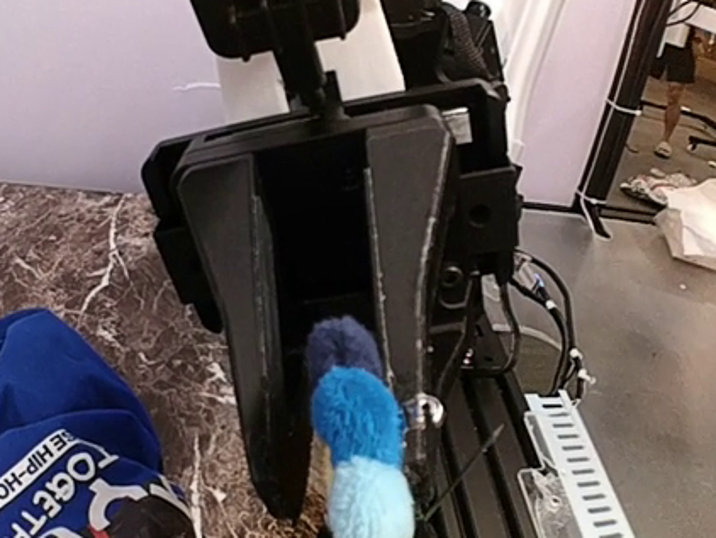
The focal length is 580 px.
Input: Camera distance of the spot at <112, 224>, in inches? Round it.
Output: Maybe 21 in.
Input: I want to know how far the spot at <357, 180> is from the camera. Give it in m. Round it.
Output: Looks like 0.14 m.
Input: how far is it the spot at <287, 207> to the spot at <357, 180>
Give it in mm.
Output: Straight line: 19 mm.
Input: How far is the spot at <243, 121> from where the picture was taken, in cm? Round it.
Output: Estimated at 16 cm.
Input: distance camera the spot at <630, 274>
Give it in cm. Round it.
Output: Its depth is about 61 cm.
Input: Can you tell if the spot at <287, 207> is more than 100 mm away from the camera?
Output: yes
